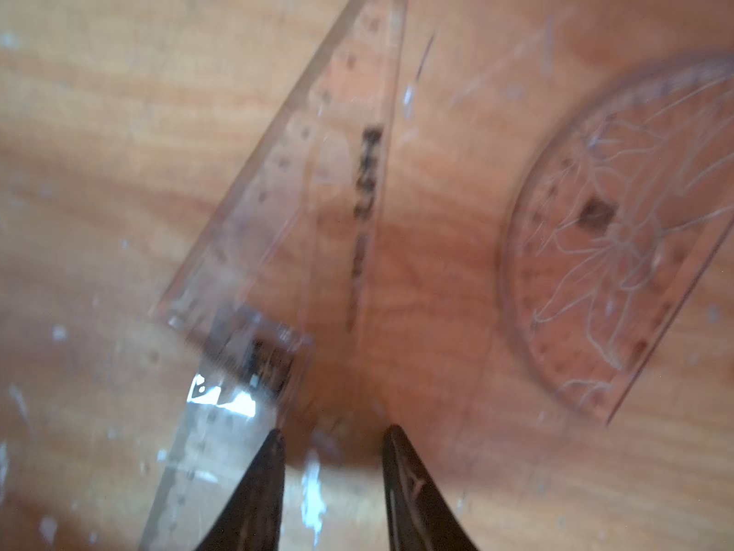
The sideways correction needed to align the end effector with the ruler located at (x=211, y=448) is 4.0 centimetres left.
